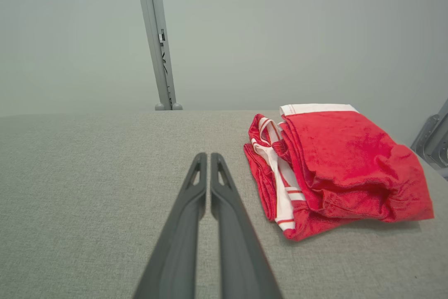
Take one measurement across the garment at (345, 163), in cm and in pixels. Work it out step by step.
Real size ≈ 18.7 cm
Endpoints: (255, 179), (412, 152)
Size in pixels = sqrt((412 - 255)^2 + (179 - 152)^2) = 159 px
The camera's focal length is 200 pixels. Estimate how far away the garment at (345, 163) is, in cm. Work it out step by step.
Distance = focal length * real size / size in pixels = 200 * 18.7 / 159 = 23.5 cm
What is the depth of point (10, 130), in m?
0.441
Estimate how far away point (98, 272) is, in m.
0.200
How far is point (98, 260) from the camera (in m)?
0.207
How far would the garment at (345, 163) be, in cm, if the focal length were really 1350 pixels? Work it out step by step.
Distance = focal length * real size / size in pixels = 1350 * 18.7 / 159 = 158.8 cm
